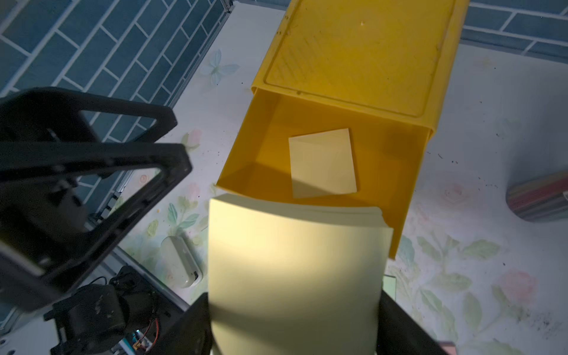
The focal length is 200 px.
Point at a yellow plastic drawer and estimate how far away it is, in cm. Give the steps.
Pixel: (356, 68)
Edge pixels: (257, 74), (434, 131)
Size in pixels = sqrt((434 - 257)^2 + (131 - 74)^2) = 186 px
Actual size: about 18.5 cm
Distance = focal length * actual size / size in pixels = 200 * 18.5 / 186 = 19.9 cm
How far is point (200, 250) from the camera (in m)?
0.42
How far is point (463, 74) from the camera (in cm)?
41.4
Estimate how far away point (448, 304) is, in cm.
31.8
